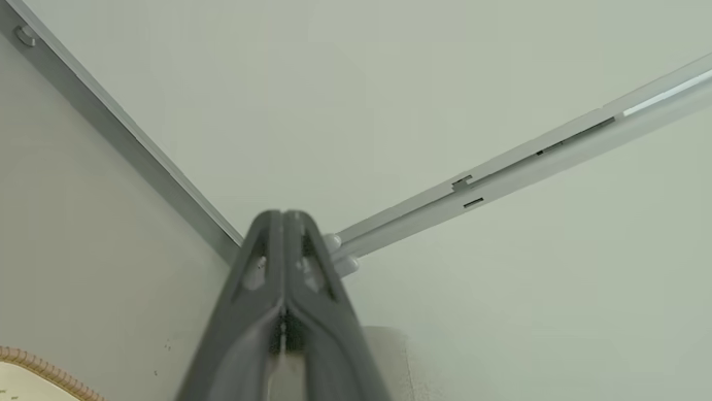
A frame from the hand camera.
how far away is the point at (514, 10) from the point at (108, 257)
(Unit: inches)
26.9 in.
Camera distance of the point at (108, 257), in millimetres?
714 mm.
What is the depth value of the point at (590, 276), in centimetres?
106.5 cm.
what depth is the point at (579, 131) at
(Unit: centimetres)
87.5 cm.
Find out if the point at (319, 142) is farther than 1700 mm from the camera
No.
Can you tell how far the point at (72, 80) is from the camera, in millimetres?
801 mm.
